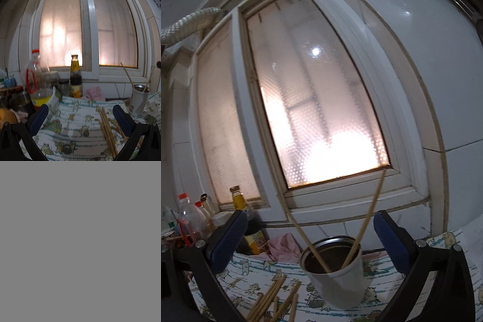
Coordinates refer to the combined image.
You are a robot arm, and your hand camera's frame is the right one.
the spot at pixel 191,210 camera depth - 29 centimetres
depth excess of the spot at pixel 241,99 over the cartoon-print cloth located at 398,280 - 19 centimetres
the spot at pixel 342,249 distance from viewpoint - 21 centimetres
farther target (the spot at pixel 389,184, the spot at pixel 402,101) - The spot at pixel 389,184
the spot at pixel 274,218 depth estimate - 38 centimetres
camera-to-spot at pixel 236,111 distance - 42 centimetres
